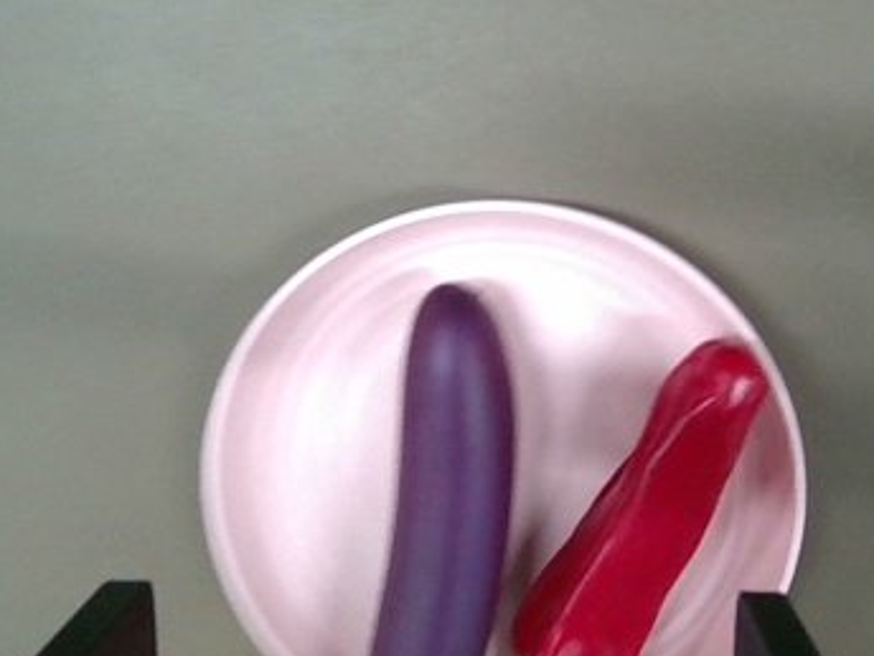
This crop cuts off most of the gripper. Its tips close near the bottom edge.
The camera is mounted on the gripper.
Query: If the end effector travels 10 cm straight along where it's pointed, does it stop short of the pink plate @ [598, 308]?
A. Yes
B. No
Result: A.
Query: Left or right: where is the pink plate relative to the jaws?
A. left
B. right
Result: B.
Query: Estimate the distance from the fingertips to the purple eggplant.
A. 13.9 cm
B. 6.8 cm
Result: A.
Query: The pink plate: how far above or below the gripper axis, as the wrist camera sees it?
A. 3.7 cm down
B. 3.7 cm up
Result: B.
